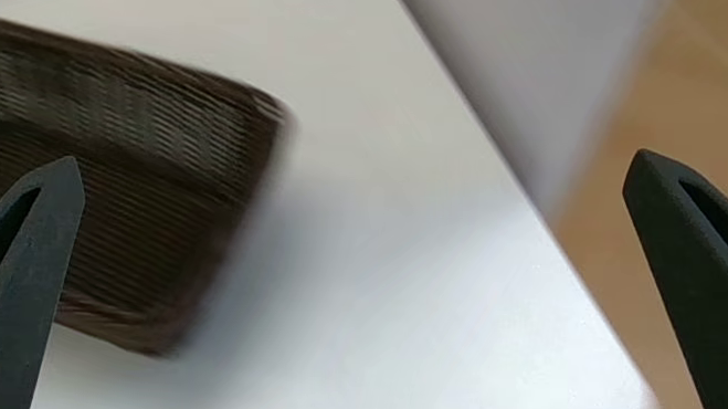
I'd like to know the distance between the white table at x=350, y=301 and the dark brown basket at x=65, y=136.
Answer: 27.3 cm
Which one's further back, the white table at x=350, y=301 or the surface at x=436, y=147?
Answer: the surface at x=436, y=147
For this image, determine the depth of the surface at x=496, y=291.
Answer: 52.4 cm
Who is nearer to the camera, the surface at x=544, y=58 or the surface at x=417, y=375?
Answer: the surface at x=417, y=375
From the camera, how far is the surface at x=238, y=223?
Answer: 45.0 cm
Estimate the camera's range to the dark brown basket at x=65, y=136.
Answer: 56.8 cm
